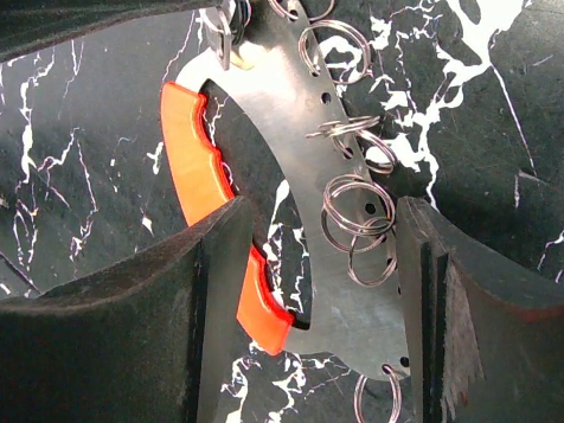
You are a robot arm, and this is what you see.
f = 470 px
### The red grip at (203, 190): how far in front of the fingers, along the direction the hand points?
roughly 2.8 cm

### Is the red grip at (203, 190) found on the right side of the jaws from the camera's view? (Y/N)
N

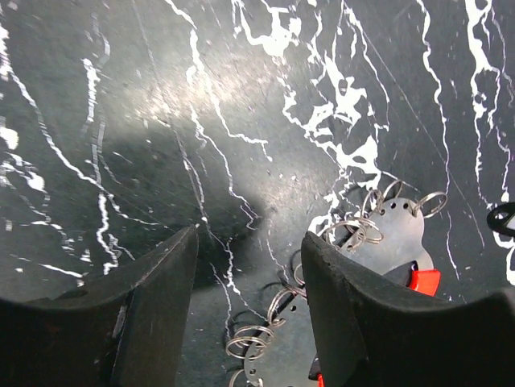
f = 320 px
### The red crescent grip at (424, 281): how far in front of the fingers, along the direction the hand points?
roughly 1.1 cm

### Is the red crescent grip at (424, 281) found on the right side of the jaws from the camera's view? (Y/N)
Y

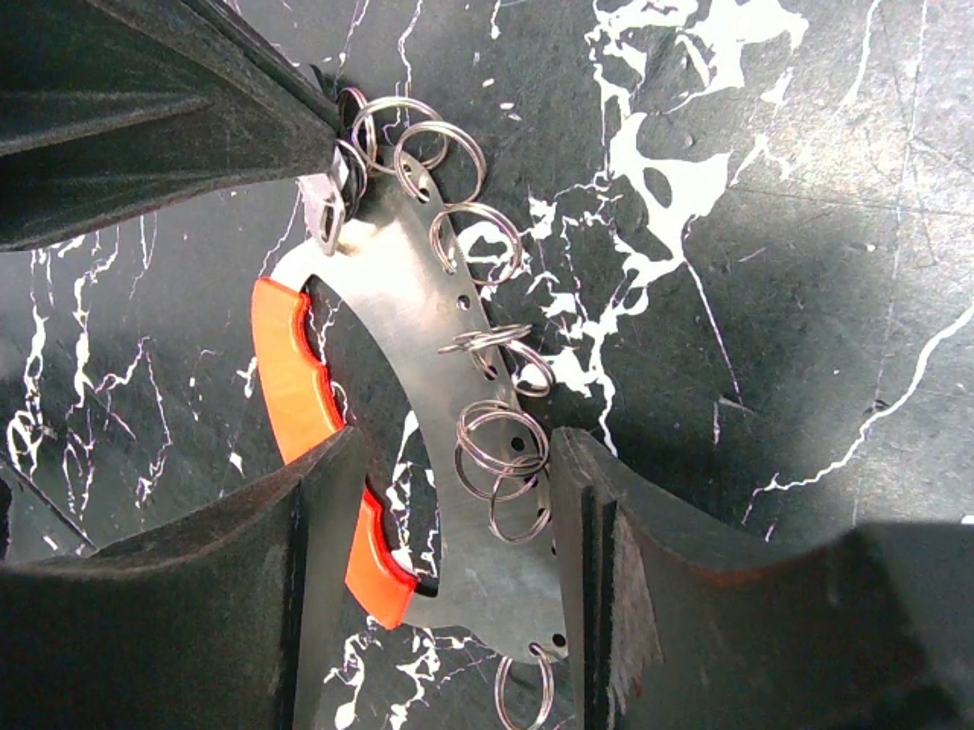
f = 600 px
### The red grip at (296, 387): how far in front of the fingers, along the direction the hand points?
roughly 3.6 cm

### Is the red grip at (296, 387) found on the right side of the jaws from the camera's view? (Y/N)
N

